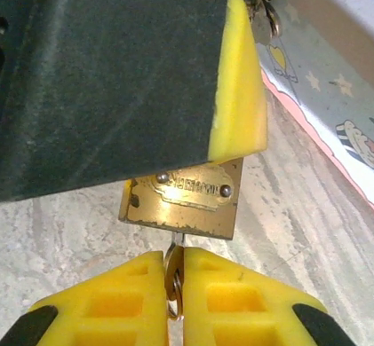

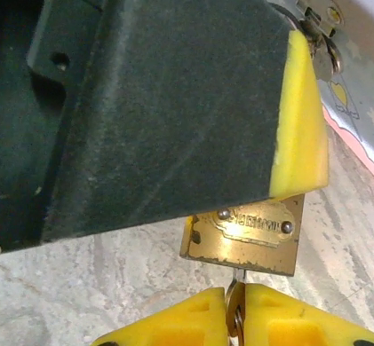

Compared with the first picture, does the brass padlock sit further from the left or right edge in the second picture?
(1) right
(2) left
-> 2
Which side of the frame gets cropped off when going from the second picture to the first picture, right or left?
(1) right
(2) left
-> 2
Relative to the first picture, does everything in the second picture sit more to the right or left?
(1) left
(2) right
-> 2
